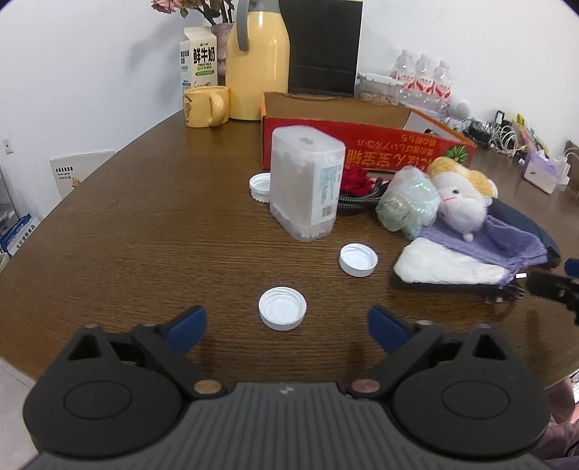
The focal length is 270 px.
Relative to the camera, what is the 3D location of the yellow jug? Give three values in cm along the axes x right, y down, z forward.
(-5.8, -39.2, 42.6)
